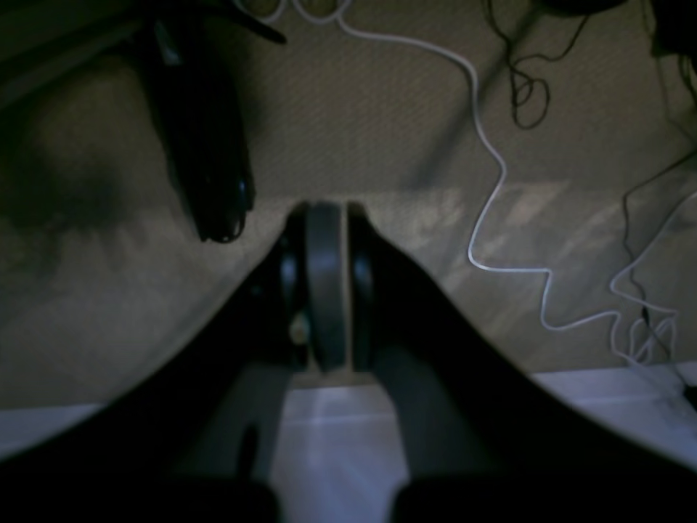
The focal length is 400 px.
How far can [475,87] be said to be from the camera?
0.236m

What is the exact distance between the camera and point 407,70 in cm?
22.5

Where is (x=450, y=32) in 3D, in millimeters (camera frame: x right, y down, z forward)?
(55, -124, 216)

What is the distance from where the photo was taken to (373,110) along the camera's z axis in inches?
9.31

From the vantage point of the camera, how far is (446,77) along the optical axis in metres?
0.230

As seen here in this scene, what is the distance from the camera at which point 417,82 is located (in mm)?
230

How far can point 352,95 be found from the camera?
0.229m

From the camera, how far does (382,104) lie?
0.772 ft

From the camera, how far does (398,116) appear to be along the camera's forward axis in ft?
0.790

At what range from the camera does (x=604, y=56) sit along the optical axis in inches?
9.33
